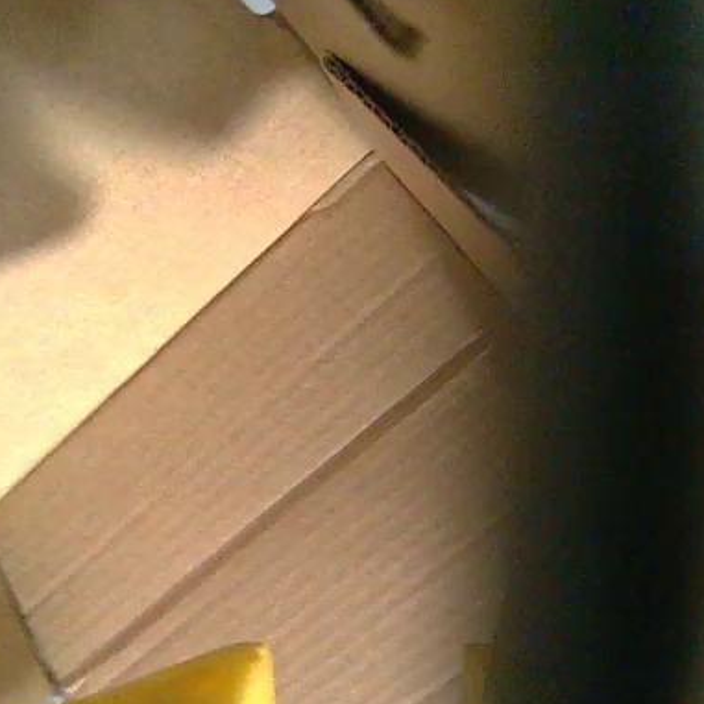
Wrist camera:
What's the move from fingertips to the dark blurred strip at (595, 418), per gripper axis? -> 4.6 cm right; 0.6 cm up; 6.2 cm forward
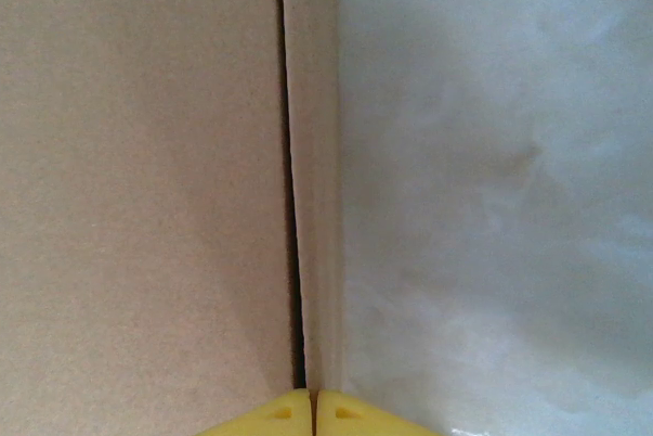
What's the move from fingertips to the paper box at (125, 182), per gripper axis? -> 5.5 cm left; 3.6 cm up; 5.5 cm forward
